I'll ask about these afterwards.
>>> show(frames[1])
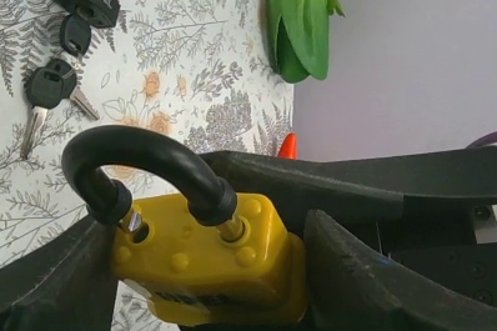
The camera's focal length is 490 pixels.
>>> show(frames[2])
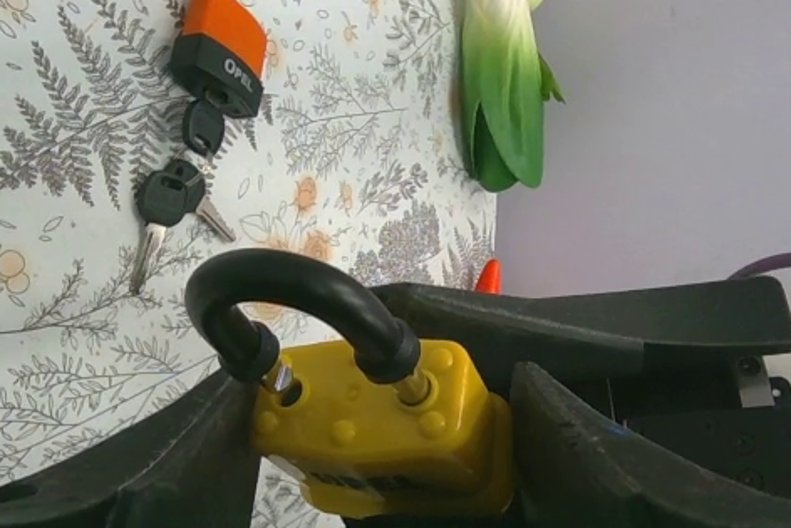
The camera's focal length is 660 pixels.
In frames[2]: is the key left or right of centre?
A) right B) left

B

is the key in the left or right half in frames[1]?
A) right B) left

B

